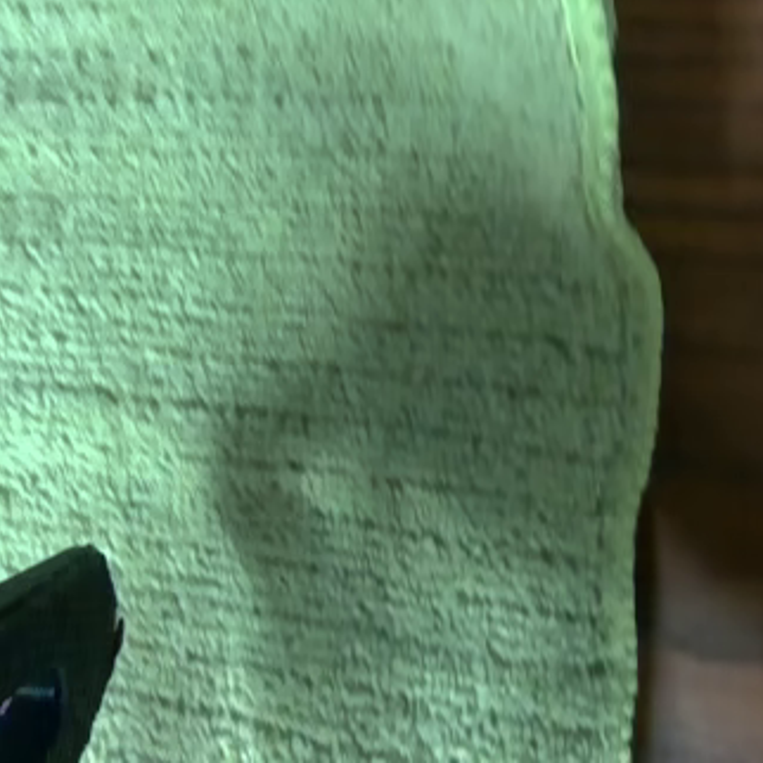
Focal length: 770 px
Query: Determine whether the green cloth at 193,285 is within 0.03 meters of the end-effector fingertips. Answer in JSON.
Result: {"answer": false}
